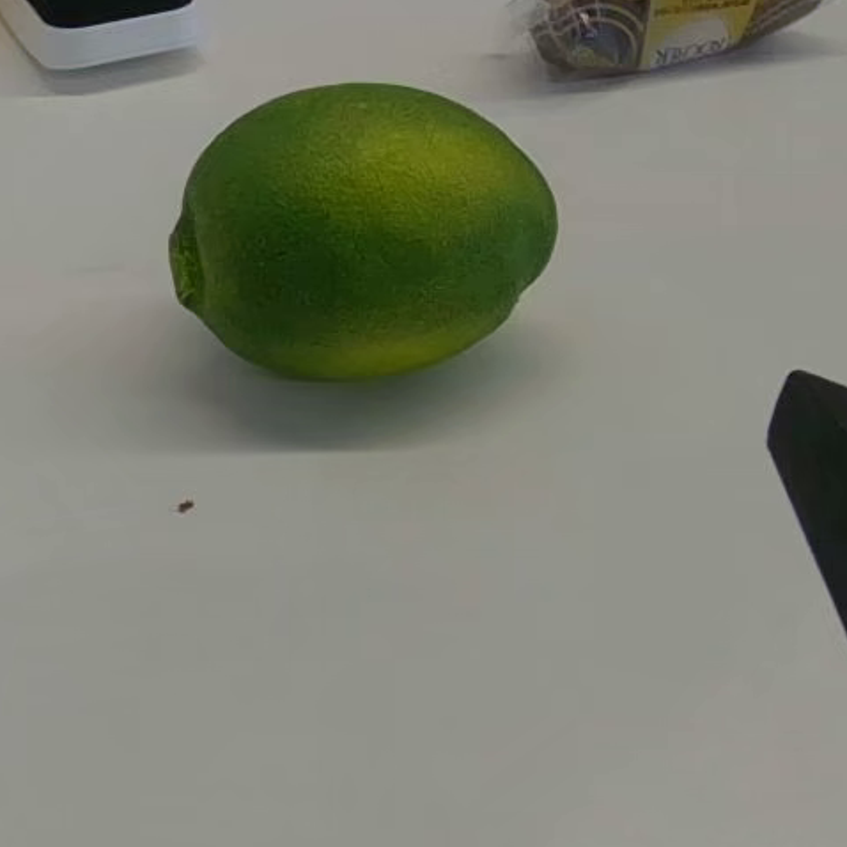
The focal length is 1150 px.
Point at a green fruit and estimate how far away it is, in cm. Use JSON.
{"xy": [360, 248], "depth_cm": 23.9}
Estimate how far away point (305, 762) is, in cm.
19.9
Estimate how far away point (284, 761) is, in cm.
20.0
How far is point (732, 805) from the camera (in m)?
0.190
